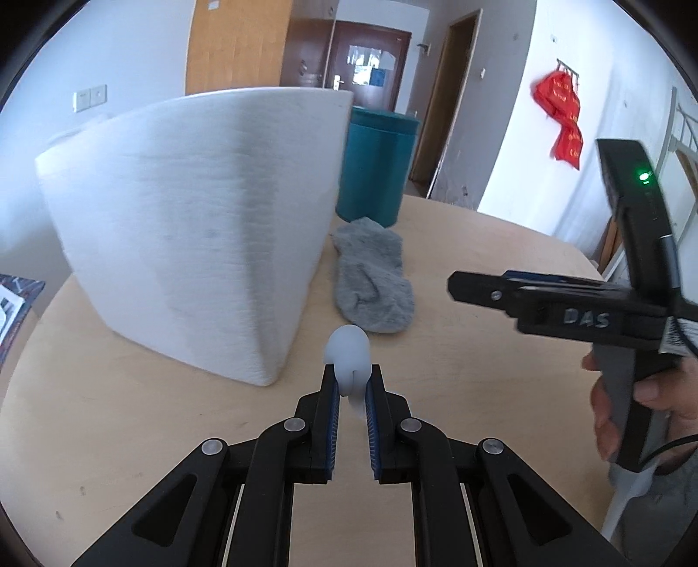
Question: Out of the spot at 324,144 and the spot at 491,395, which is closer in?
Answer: The spot at 324,144.

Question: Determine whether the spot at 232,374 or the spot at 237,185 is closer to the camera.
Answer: The spot at 237,185.

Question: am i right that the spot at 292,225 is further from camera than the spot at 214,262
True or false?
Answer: True.

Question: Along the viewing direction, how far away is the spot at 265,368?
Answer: About 5.6 inches.

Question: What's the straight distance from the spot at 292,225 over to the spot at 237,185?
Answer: About 2.1 inches.

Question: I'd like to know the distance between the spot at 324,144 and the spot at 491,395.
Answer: About 8.3 inches.

